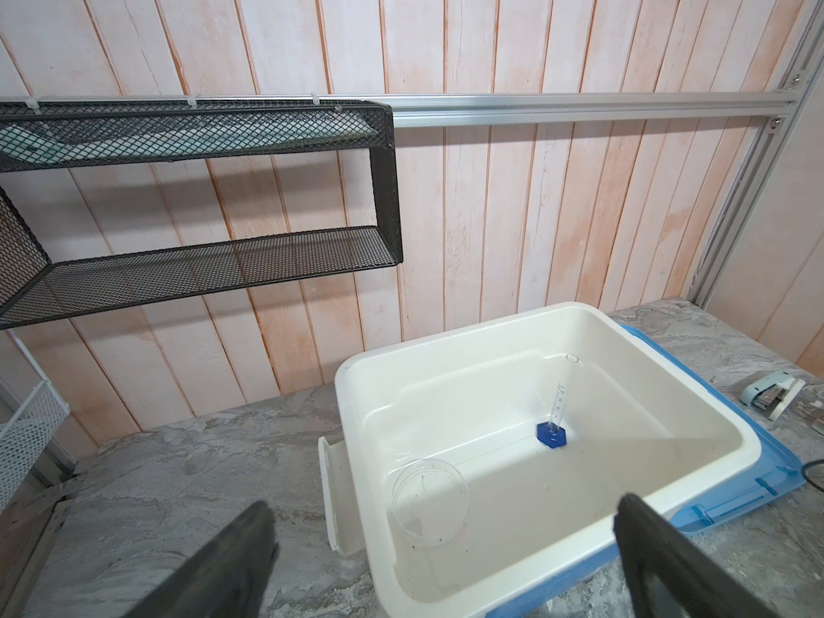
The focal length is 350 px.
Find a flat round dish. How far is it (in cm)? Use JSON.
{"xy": [429, 500], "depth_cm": 41.7}
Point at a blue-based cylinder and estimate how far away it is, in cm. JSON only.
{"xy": [552, 433], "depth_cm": 48.6}
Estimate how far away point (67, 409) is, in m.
0.352
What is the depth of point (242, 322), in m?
0.480
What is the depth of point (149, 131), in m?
0.246
